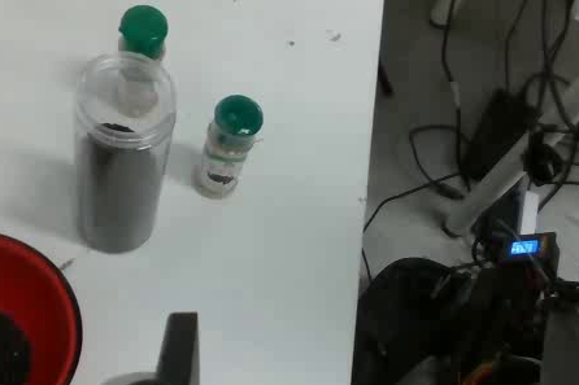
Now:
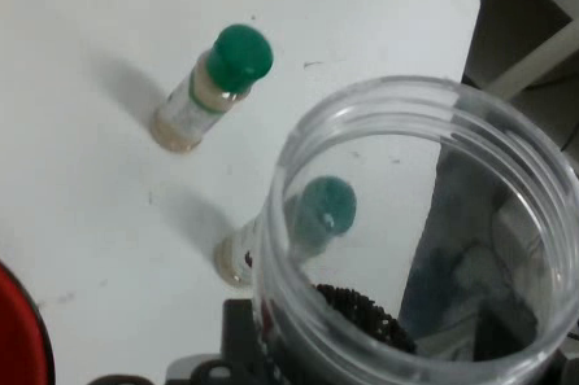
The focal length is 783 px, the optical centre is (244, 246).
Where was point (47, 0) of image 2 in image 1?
[12, 40]
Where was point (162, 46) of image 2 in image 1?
[108, 36]
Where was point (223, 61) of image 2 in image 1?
[128, 41]
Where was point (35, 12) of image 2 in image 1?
[6, 52]
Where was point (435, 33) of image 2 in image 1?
out of view
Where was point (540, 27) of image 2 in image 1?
out of view
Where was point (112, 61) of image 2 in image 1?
[73, 65]
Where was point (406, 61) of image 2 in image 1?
out of view
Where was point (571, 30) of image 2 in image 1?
out of view
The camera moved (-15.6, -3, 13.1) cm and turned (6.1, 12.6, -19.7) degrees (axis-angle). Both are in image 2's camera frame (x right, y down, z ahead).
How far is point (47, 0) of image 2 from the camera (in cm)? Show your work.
In image 1: (12, 40)
Lens distortion: small
Corrected for the turn = (12, 40) rotated by (-6.1, -12.6, 19.7) degrees = (-101, 13)
Parallax in x = -101 - 47 = -148 px
Pixels from centre = -101 - 244 = -345 px
Depth = (focal length · move right - pixels from centre · move ahead) / parallax = (783 · (-15.6) - (-345) · 13.1) / (-148) = (-12214.8 - (-4519.5)) / (-148) = -7695.3 / (-148) = 52.0 cm
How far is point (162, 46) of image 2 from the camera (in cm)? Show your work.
In image 1: (108, 36)
Lens distortion: small
Corrected for the turn = (108, 36) rotated by (-6.1, -12.6, 19.7) degrees = (-1, 49)
Parallax in x = -1 - 162 = -163 px
Pixels from centre = -1 - 244 = -245 px
Depth = (focal length · move right - pixels from centre · move ahead) / parallax = (783 · (-15.6) - (-245) · 13.1) / (-163) = (-12214.8 - (-3209.5)) / (-163) = -9005.3 / (-163) = 55.2 cm
